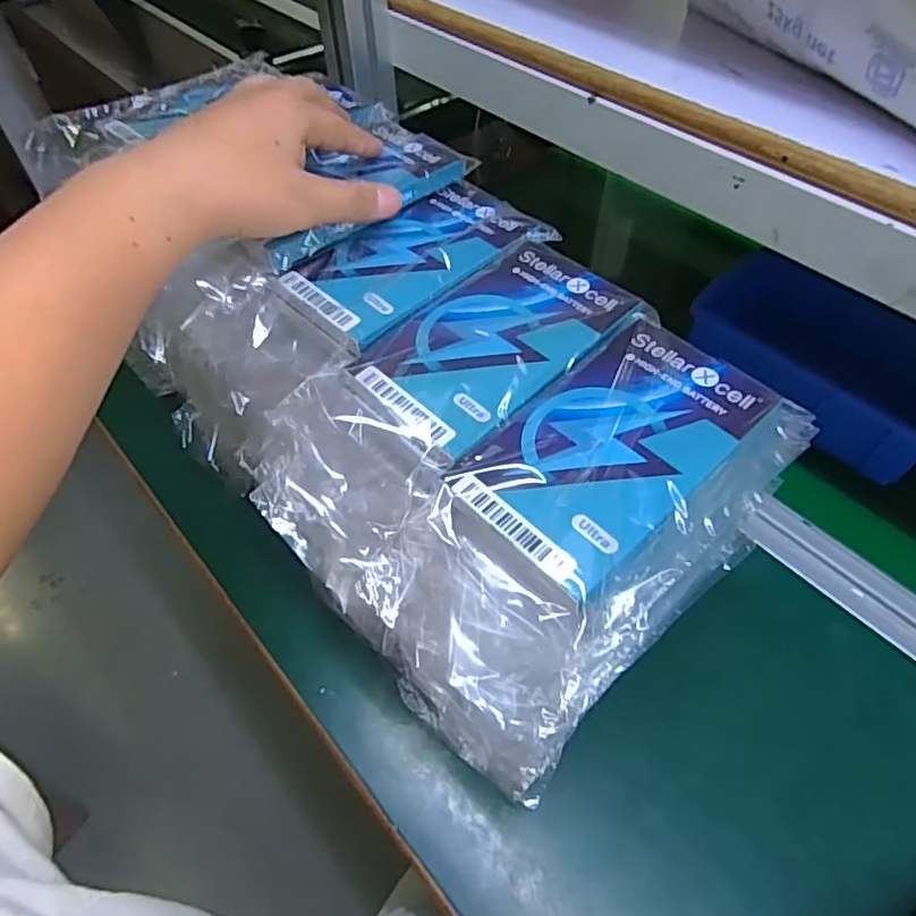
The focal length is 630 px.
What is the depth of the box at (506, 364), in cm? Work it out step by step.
Edges: (404, 420), (605, 280)
Actual size ~ 12.0 cm
Size in pixels = sqrt((605 - 404)**2 + (420 - 280)**2) = 245 px
Depth = focal length * actual size / size in pixels = 630 * 12.0 / 245 = 30.9 cm
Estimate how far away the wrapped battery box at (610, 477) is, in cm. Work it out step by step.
Edges: (519, 553), (747, 374)
Actual size ~ 12.1 cm
Size in pixels = sqrt((747 - 519)**2 + (553 - 374)**2) = 290 px
Depth = focal length * actual size / size in pixels = 630 * 12.1 / 290 = 26.3 cm
